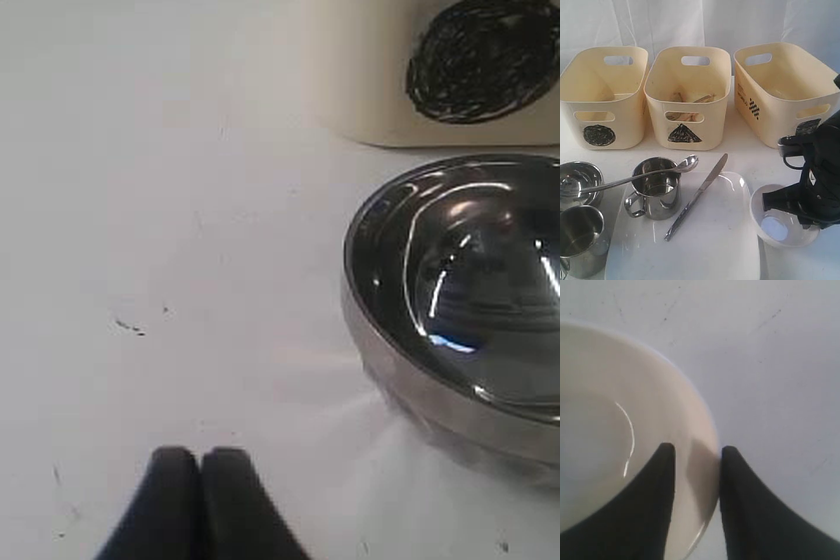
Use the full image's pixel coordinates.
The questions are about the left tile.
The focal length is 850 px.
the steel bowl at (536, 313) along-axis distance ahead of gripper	14.2 centimeters
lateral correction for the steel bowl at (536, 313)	right
